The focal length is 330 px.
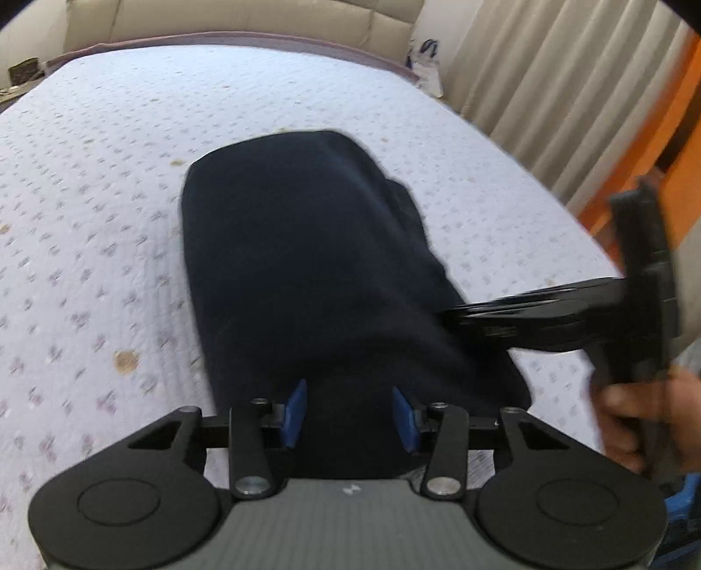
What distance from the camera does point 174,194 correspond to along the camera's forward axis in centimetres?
32.0

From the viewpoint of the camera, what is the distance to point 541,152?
1.386 metres

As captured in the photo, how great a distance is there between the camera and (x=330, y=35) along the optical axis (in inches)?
49.56

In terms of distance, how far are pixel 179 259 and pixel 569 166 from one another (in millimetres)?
1698

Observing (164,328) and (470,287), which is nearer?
(164,328)

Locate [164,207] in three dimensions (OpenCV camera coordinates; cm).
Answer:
(-20.6, -11.1, 30.1)

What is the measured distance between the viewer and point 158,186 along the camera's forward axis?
0.322 meters

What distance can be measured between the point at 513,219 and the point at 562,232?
0.648 feet

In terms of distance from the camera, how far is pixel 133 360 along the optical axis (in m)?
0.194

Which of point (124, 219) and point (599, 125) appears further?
point (599, 125)

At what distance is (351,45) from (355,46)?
3.1cm

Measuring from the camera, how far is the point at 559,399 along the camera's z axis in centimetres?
31.3

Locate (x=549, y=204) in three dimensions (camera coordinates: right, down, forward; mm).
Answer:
(539, -290, 750)

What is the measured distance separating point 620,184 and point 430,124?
39.20 inches

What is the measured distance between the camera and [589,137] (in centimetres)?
108.6

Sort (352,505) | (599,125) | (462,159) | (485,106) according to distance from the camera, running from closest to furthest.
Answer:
(352,505) < (462,159) < (599,125) < (485,106)

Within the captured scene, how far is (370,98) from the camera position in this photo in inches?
33.65
